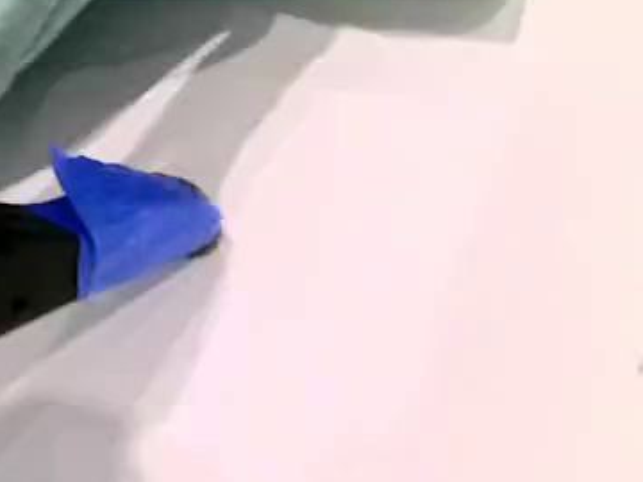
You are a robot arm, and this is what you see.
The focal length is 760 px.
Estimate depth: the point at (425, 225). Tell me briefly. Close to 0.145 m.
How distant is the point at (399, 440) from the point at (542, 88)? Tell me briefly. About 0.076 m.
What is the distance between the camera and the table at pixel (509, 340)? Tell me briefly. Maybe 0.134 m.
